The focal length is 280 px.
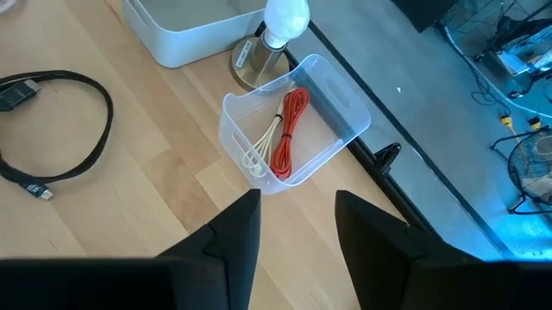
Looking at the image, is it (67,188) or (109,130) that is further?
(109,130)

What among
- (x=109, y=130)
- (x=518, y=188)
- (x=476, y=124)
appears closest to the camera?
(x=109, y=130)

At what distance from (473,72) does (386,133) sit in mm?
1502

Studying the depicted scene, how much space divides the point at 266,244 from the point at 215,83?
249 mm

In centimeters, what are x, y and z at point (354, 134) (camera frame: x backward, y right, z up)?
(-45.5, 12.9, 3.2)

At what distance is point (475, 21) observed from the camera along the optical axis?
275.2cm

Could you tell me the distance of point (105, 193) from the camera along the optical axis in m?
0.319

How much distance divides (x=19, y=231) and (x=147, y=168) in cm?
13.3

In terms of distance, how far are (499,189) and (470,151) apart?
0.340m

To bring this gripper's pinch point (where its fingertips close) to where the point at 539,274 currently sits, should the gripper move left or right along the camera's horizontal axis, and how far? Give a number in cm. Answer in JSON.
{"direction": "right", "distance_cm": 2.3}

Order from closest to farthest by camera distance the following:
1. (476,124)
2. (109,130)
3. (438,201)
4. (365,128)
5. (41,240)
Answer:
(41,240) → (109,130) → (365,128) → (438,201) → (476,124)

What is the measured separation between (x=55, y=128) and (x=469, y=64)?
3223 mm

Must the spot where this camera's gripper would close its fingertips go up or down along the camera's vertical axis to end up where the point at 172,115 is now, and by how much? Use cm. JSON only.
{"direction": "up", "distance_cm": 7.2}

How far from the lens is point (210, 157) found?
0.385 meters

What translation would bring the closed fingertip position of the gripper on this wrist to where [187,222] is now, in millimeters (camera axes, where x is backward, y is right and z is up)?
(-232, -116, -65)

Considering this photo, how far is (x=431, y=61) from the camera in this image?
2407 millimetres

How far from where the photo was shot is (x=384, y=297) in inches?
2.79

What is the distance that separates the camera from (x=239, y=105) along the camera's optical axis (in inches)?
15.74

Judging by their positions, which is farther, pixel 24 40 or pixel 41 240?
pixel 24 40

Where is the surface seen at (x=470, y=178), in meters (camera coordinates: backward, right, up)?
(-1.989, 1.401, -0.176)

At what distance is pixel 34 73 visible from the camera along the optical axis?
331 mm

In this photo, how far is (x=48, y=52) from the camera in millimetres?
355

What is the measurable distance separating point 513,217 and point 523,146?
1.718 ft

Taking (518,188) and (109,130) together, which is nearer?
(109,130)

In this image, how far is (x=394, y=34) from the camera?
236.8 cm

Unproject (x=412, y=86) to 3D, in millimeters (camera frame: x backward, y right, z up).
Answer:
(-2166, 1072, 526)

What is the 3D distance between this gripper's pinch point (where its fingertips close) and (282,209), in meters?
0.291
